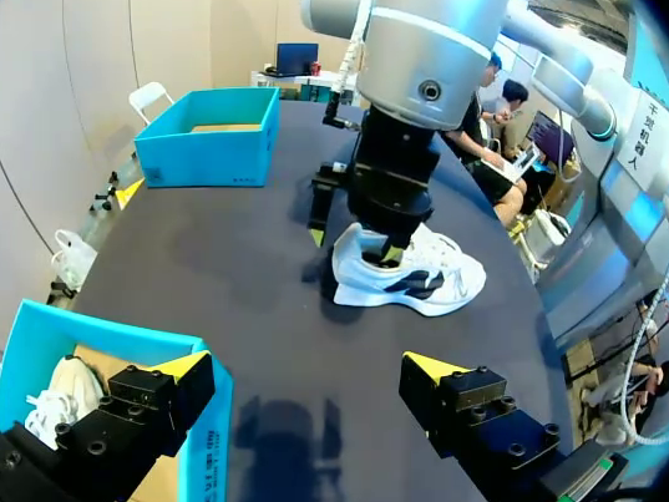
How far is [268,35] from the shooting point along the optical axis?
5.816 ft

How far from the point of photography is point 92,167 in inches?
51.29

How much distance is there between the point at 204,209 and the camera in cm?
49.5

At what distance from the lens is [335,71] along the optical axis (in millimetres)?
2002

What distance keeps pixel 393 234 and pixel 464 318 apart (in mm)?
308

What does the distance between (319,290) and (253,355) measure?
14.6cm

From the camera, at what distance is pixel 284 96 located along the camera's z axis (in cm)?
185.0

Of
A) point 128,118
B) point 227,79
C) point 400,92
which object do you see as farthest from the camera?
point 227,79

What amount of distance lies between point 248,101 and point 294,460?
90.5 cm

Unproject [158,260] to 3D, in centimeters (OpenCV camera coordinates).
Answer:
(-31.3, 1.7, 39.6)

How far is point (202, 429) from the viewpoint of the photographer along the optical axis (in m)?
0.170

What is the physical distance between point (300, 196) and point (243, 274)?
0.231 meters

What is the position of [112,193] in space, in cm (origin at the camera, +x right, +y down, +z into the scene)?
(-178.8, -48.9, 154.6)

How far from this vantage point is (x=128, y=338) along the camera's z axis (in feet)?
0.624

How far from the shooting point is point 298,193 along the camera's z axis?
56.8 centimetres

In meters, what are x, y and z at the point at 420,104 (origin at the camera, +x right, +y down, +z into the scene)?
(0.063, -0.103, 0.158)

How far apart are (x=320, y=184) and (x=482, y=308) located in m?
0.387

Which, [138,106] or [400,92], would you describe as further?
[138,106]

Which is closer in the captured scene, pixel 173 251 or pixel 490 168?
pixel 173 251

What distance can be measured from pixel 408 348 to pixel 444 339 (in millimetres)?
70

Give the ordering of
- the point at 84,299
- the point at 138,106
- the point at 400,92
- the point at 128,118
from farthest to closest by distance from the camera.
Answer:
the point at 128,118
the point at 138,106
the point at 84,299
the point at 400,92

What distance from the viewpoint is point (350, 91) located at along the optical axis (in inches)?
66.60
